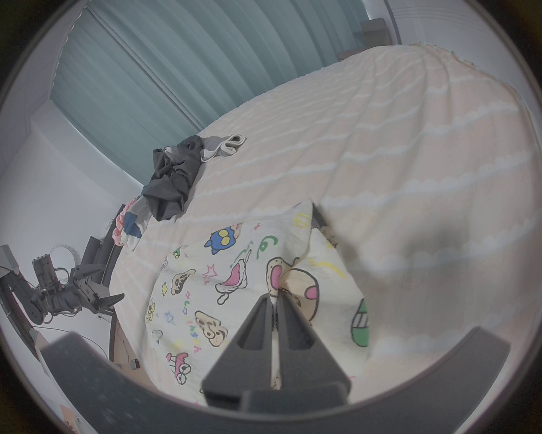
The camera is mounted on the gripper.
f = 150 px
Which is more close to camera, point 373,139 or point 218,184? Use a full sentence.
Comparing how far point 373,139 and point 218,184 are from the camera, the nearer is point 373,139.
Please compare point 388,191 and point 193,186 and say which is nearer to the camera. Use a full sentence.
Comparing how far point 388,191 and point 193,186 are from the camera, the nearer is point 388,191.
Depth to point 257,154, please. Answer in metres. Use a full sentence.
The depth of point 257,154 is 0.345 m.
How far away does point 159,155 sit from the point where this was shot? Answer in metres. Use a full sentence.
Point 159,155 sits 0.454 m from the camera.
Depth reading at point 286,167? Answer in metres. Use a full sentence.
The camera depth at point 286,167 is 0.262 m.
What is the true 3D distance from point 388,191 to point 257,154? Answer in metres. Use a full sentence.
Point 257,154 lies at a distance from point 388,191 of about 0.294 m.
